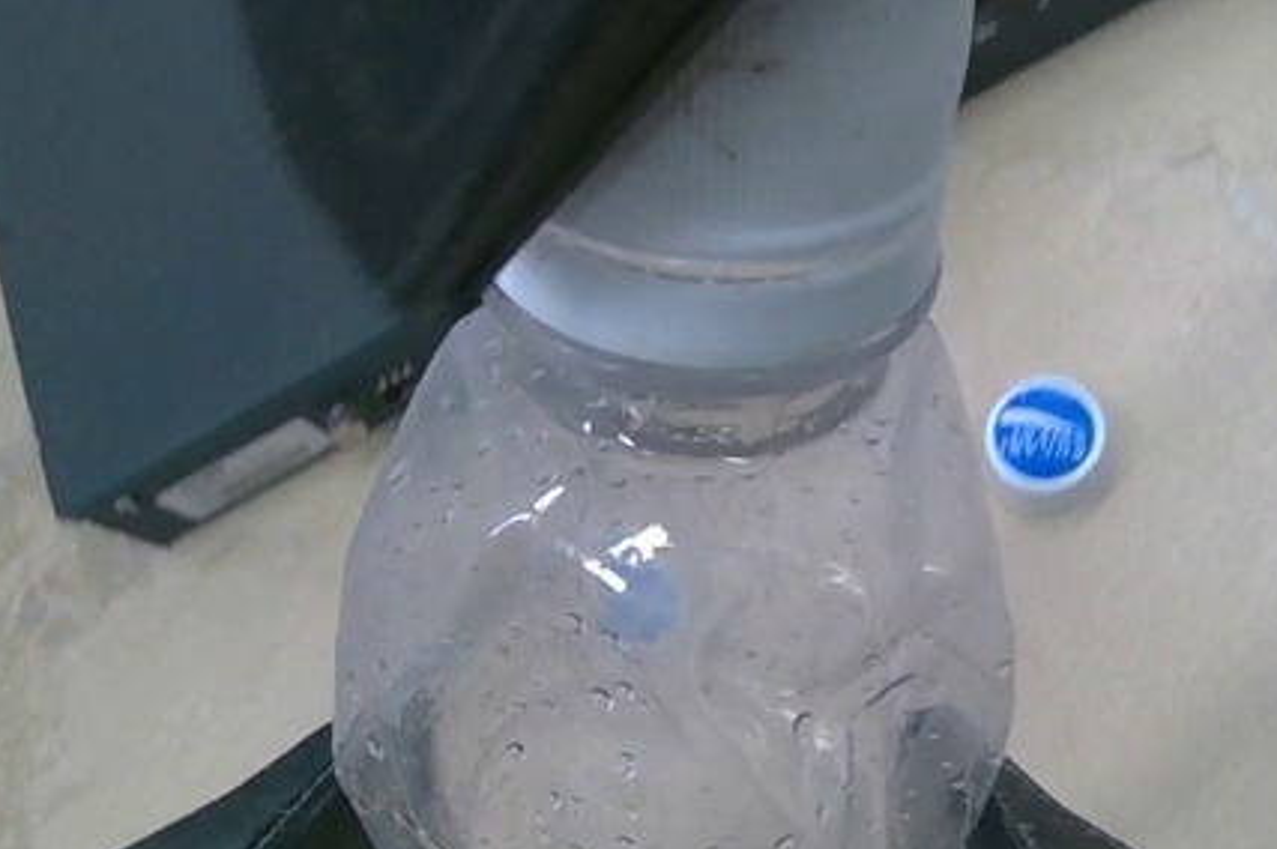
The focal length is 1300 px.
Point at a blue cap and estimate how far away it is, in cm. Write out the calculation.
Location: (1048, 417)
Edge pixels: (985, 434), (1105, 434)
Size in the image = 1105 - 985 = 120 px
Actual size ~ 2.9 cm
Distance from the camera = focal length * actual size / size in the image = 1300 * 2.9 / 120 = 31.4 cm
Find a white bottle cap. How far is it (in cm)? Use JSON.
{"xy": [767, 183], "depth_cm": 6.9}
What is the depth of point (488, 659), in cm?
9.1
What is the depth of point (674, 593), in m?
0.086
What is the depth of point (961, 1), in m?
0.071
